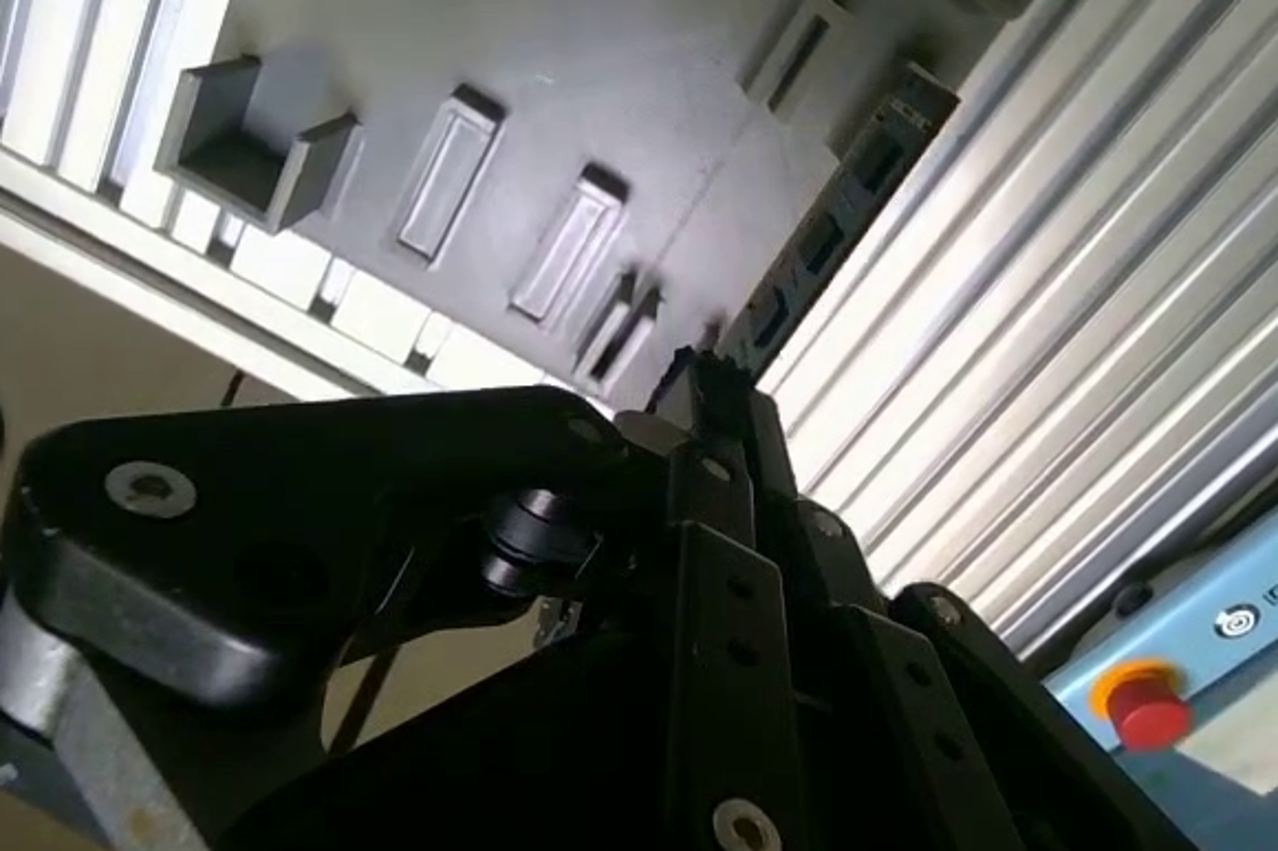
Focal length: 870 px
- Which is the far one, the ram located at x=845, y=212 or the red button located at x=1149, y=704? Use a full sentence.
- Of the two, the ram located at x=845, y=212 and the red button located at x=1149, y=704, the farther is the red button.
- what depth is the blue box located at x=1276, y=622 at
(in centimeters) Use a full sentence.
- In this image, the depth of the blue box located at x=1276, y=622 is roughly 34.0 cm.
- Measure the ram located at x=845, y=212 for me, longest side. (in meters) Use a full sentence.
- The span of the ram located at x=845, y=212 along its longest direction is 0.061 m.
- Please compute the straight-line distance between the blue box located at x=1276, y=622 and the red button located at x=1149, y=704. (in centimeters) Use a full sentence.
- As the crow flies, the blue box located at x=1276, y=622 to the red button located at x=1149, y=704 is 6.0 cm.
